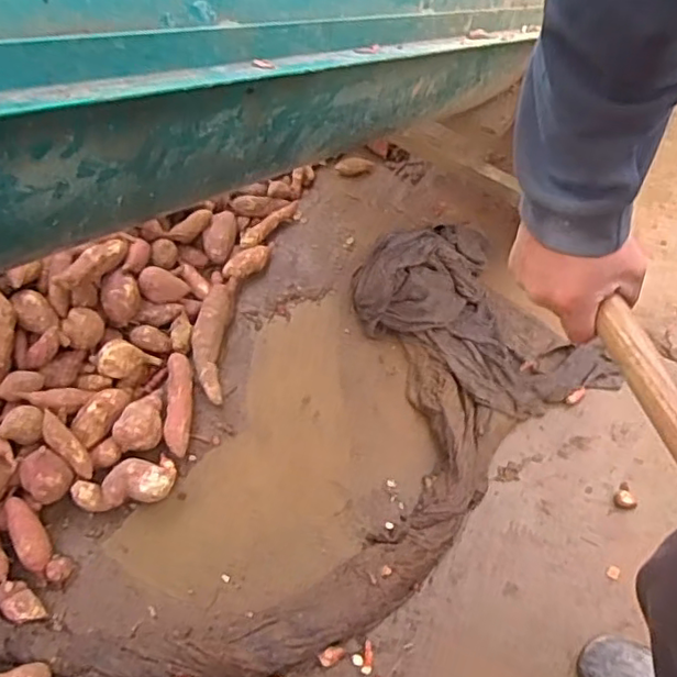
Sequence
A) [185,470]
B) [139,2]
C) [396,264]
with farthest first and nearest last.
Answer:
[396,264] → [185,470] → [139,2]

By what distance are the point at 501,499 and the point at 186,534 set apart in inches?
24.07

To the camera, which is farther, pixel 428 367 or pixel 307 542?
pixel 428 367

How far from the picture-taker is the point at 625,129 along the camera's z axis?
0.438 m

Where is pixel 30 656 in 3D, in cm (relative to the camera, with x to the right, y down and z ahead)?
(-52.0, 53.6, 112.9)

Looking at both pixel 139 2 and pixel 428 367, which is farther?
pixel 428 367

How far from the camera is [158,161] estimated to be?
2.109ft

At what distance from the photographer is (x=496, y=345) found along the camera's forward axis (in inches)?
58.02

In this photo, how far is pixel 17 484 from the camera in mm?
1285

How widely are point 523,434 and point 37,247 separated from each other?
102.3 centimetres

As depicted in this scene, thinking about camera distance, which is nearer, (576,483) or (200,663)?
(200,663)

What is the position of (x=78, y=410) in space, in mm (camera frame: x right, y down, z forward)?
(-523, 145, 1349)

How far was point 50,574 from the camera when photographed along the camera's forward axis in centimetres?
122.8

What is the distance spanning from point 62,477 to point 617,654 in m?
1.018

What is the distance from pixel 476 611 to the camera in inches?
46.35

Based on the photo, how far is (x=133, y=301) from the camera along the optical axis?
1.485m

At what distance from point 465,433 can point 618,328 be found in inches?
31.39

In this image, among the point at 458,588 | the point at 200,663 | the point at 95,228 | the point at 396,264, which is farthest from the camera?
the point at 396,264

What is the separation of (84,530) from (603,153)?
118.6 centimetres

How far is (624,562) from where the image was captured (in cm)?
121.6

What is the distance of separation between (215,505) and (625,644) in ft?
2.523

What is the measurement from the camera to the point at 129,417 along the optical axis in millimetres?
1341

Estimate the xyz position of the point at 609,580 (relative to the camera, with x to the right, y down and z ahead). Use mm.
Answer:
(486, 434, 1200)
